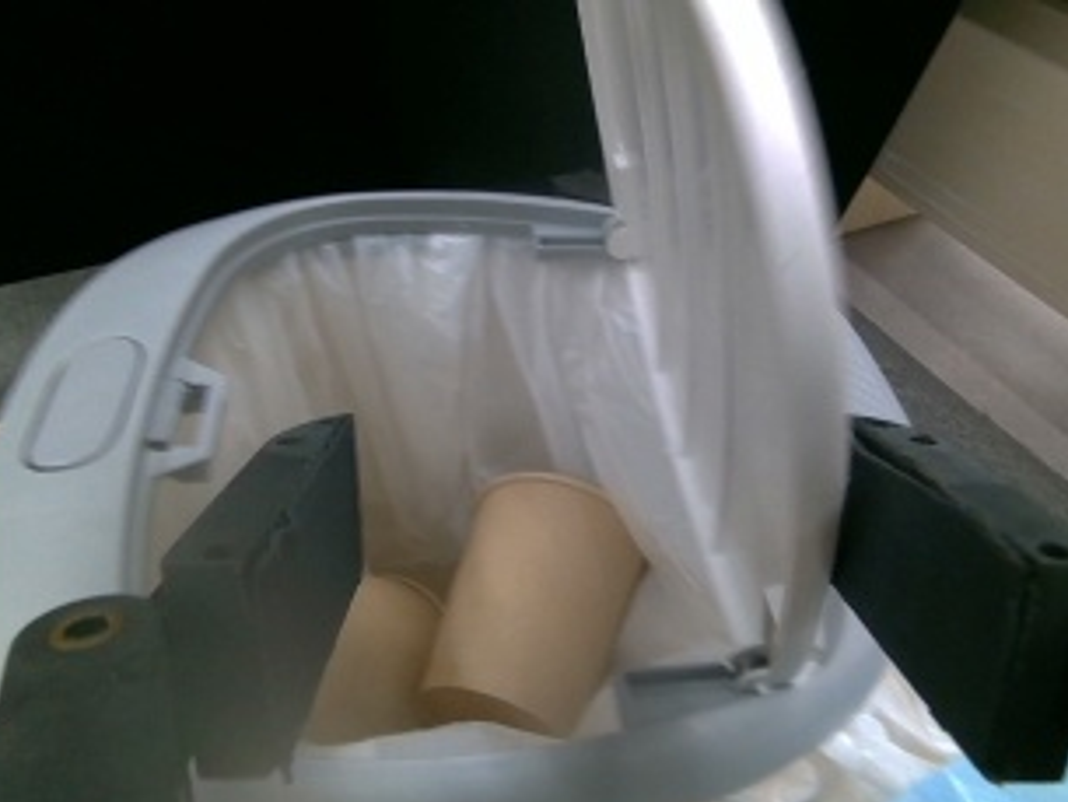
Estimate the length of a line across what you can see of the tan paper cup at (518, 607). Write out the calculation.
True size: about 6.1 cm
Edges: (452, 585), (615, 639)
Apparent size = sqrt((615 - 452)^2 + (639 - 585)^2) = 172 px
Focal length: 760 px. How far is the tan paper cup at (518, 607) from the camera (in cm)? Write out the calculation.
Depth = focal length * true size / apparent size = 760 * 6.1 / 172 = 27.0 cm
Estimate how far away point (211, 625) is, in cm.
6.9
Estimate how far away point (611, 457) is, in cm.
26.6
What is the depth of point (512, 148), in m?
1.254
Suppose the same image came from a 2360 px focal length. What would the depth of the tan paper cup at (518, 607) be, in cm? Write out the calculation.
Depth = focal length * true size / apparent size = 2360 * 6.1 / 172 = 83.7 cm
